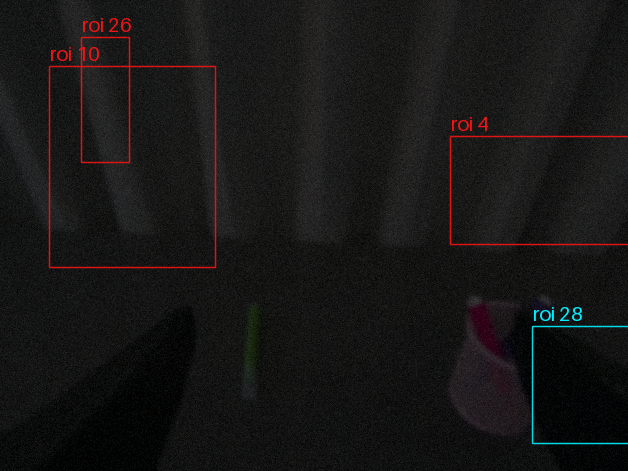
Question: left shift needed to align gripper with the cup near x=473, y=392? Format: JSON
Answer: {"value": false}

